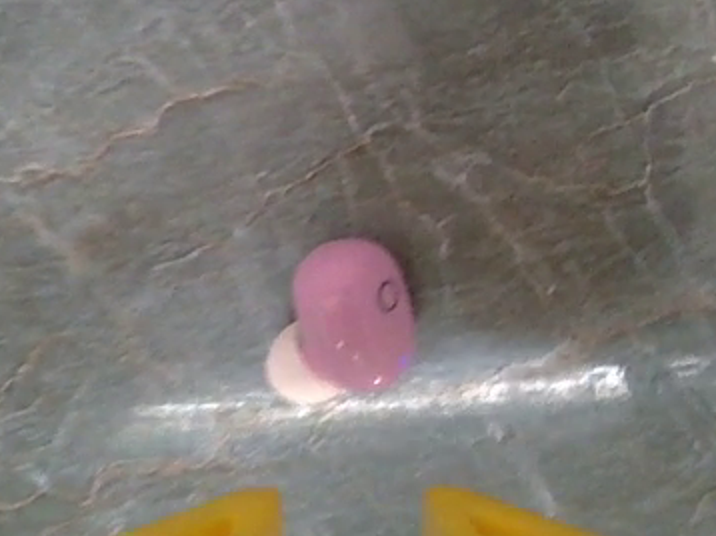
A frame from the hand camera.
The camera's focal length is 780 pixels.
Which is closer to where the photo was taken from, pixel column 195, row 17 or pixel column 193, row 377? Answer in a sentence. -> Pixel column 195, row 17 sits closer.
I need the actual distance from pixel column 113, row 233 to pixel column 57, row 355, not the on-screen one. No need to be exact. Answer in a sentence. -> I'd say 26 mm.
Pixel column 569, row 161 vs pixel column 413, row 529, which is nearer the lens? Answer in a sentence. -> That's pixel column 569, row 161.
